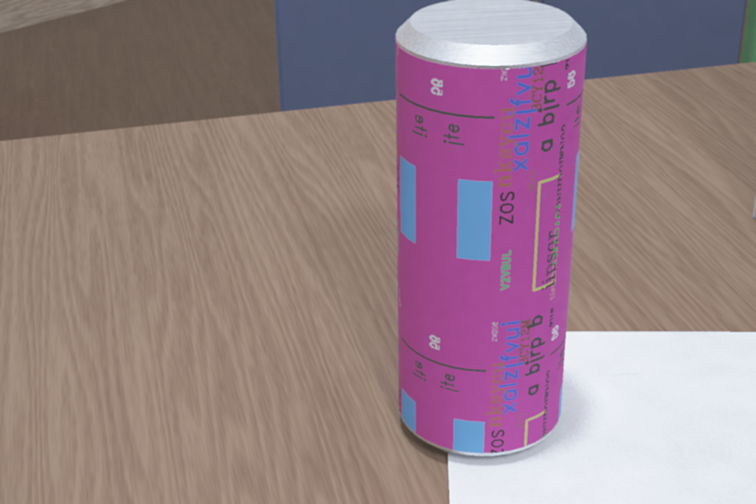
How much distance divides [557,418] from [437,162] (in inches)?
4.02

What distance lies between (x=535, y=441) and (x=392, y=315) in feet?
0.328

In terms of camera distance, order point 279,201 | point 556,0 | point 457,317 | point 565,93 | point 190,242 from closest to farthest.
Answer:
point 565,93 < point 457,317 < point 190,242 < point 279,201 < point 556,0

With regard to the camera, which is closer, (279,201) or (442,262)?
(442,262)

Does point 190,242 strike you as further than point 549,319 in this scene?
Yes

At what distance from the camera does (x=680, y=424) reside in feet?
1.255

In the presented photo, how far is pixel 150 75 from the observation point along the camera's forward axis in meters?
2.718

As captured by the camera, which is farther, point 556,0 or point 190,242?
point 556,0

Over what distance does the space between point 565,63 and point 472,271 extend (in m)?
0.064

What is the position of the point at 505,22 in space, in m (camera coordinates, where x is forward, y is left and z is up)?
(0.324, -0.035, 0.063)

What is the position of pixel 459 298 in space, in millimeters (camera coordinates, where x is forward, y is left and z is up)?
(339, -24, -13)

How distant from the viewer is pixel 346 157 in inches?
23.10

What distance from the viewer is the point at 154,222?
1.721 feet

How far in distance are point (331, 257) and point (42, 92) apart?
2284 millimetres

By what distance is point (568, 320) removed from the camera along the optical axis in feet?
1.458

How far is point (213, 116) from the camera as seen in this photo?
8.137ft

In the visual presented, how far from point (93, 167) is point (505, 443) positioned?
0.986ft

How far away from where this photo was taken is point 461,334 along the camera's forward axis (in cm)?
34.4

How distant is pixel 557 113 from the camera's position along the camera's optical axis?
0.317 m

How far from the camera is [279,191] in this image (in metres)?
0.552

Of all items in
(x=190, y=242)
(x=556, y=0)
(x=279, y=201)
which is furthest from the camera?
(x=556, y=0)

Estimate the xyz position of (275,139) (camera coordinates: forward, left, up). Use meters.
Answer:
(0.608, 0.053, 0.058)

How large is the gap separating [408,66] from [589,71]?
4.811ft
